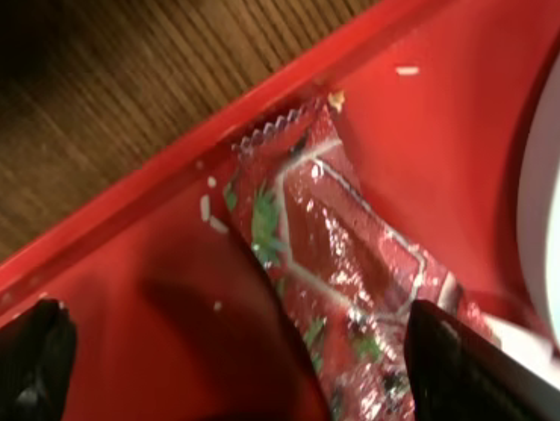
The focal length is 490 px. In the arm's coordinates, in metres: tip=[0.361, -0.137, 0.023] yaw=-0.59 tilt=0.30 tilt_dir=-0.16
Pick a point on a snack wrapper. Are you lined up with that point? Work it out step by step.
Snack wrapper: pixel (348, 271)
Spot straight below the gripper: (201, 246)
Gap right in the image ≈ 0.033 m
Gap up in the image ≈ -0.002 m
Image right, in the arm's axes = (cos(yaw), sin(yaw)) = (cos(-0.59), sin(-0.59)) = (0.831, -0.556)
Image up, in the arm's axes = (-sin(yaw), cos(yaw)) = (0.556, 0.831)
Move = gap right · image right + gap up · image up = 0.033 · (0.831, -0.556) + (-0.002) · (0.556, 0.831) = (0.026, -0.020) m
Target = tip + move = (0.361, -0.137) + (0.026, -0.020) = (0.387, -0.157) m
Distance to move = √(0.026² + (-0.020)²) = 0.033 m
Lined up (within 0.02 m)? 0.033 ≥ 0.02, so no
